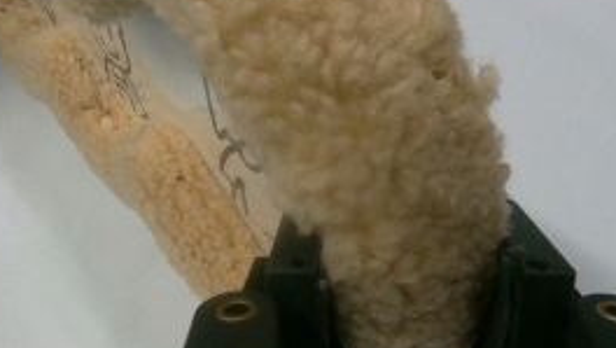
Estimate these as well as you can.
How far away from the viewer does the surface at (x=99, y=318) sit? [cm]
18.3 cm.
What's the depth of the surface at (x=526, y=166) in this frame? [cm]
19.7 cm.
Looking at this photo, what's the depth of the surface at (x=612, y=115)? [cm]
20.6 cm.
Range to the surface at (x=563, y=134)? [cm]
20.4 cm.
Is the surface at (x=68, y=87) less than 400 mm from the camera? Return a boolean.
True
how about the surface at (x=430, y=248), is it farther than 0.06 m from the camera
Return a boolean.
True
